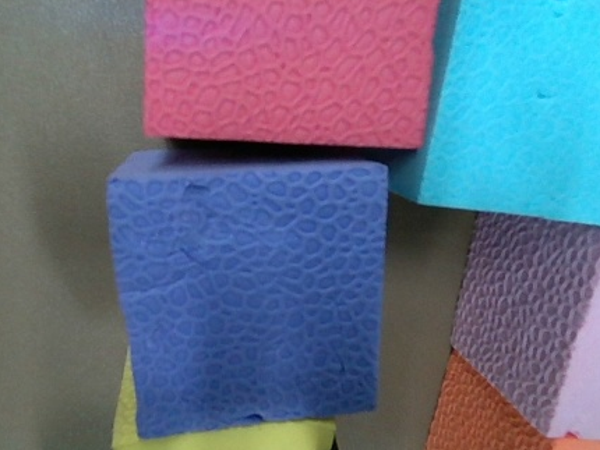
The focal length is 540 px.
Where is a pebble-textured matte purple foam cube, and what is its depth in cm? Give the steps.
Position in the image: (249, 261)
Edge pixels: (246, 159), (246, 424)
Apparent size = 424 − 159 = 265 px
True size ≈ 5.8 cm
Distance = focal length × true size / apparent size = 540 × 5.8 / 265 = 11.8 cm
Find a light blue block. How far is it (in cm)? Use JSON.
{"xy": [571, 32], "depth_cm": 11.0}
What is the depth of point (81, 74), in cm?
15.6
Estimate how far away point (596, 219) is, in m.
0.125
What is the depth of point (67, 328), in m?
0.178
